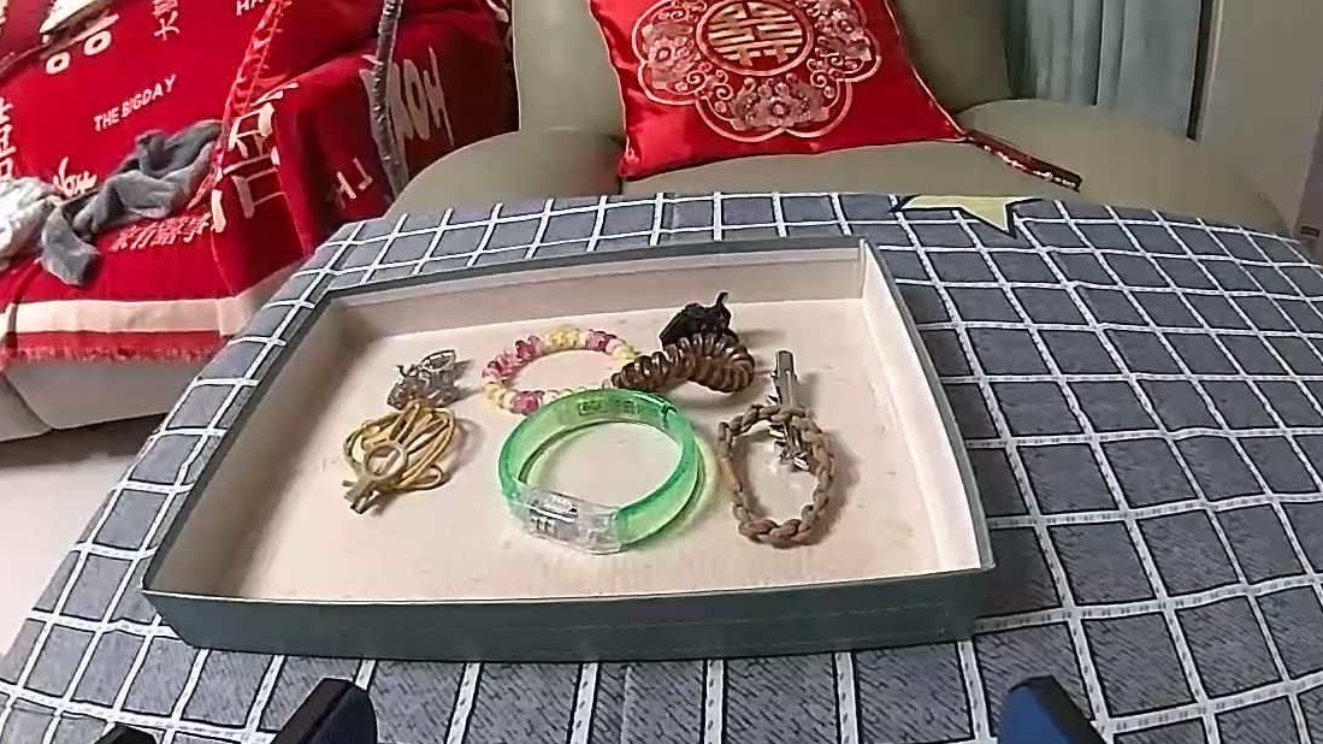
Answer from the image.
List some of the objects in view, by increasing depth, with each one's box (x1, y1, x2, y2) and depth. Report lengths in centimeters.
- brown braided bracelet: [717, 403, 835, 548]; 25.0 cm
- green plastic bracelet: [498, 389, 704, 554]; 25.1 cm
- shallow rectangular tray: [143, 237, 992, 661]; 27.0 cm
- tan cord bracelet: [343, 403, 459, 513]; 29.0 cm
- brown braided bracelet: [610, 333, 756, 395]; 30.7 cm
- pink beaded bracelet: [483, 325, 640, 415]; 32.8 cm

